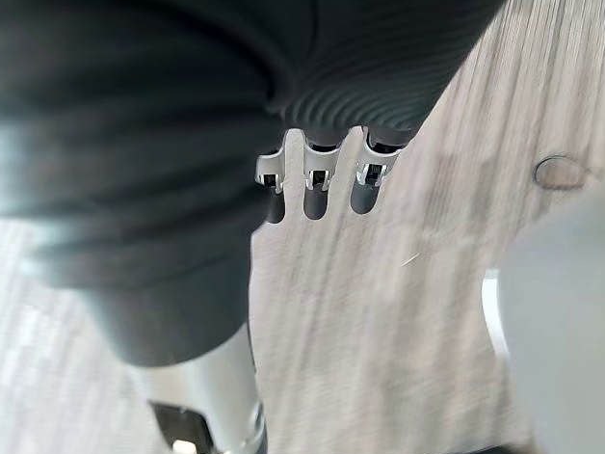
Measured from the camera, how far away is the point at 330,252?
61.1cm

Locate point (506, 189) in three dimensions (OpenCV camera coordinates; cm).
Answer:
(37.1, -6.7, 54.5)

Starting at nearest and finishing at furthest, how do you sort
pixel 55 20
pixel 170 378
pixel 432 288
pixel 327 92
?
pixel 55 20 → pixel 170 378 → pixel 327 92 → pixel 432 288

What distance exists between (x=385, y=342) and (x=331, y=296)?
0.429 ft

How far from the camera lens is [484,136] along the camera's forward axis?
22.84 inches

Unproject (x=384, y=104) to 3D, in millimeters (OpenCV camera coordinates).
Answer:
(24, -35, 86)

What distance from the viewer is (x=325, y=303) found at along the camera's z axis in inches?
23.14

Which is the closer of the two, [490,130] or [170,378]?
[170,378]

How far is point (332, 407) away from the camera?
1.754ft

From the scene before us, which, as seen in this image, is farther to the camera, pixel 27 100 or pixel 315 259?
pixel 315 259

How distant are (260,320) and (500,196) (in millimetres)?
528

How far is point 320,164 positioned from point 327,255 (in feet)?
1.523

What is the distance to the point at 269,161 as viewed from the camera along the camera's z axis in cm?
15.3

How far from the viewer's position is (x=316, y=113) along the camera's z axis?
0.084 metres

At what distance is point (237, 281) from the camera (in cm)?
6.5

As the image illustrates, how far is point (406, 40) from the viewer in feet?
0.218

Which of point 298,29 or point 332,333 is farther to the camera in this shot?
point 332,333

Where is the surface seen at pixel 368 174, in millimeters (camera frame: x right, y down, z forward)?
(37, -29, 166)

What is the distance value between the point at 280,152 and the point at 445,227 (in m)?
0.495

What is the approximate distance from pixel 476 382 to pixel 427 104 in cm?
54.9

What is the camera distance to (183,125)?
1.88 inches

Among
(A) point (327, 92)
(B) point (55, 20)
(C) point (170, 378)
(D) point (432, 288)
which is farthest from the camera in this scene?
(D) point (432, 288)
